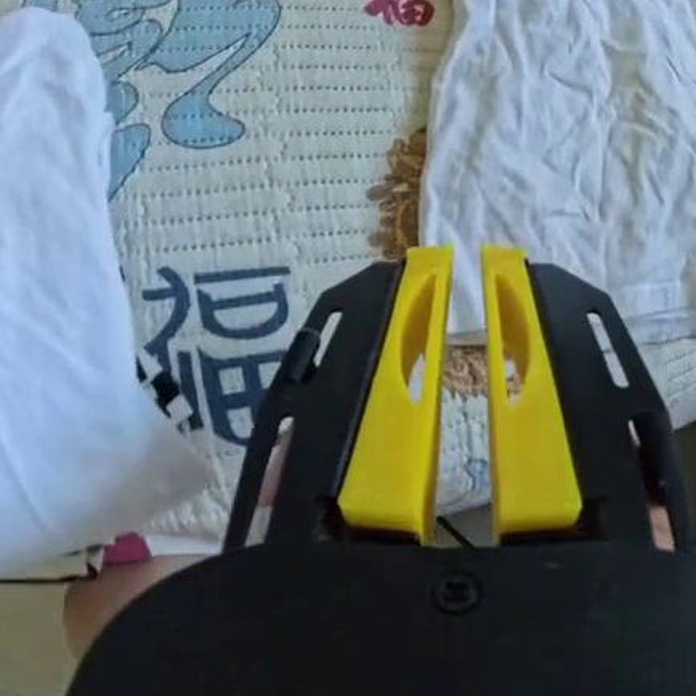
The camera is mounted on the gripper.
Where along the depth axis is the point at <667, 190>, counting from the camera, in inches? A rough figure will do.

The depth is 11 in.

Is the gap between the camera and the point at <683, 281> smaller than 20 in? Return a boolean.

True

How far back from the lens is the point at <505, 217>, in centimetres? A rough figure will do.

Around 24 cm.

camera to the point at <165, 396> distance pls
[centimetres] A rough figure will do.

About 20 cm from the camera.

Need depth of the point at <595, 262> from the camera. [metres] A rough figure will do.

Roughly 0.26 m.

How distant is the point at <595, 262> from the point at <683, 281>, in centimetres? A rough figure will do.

I'd say 10 cm.

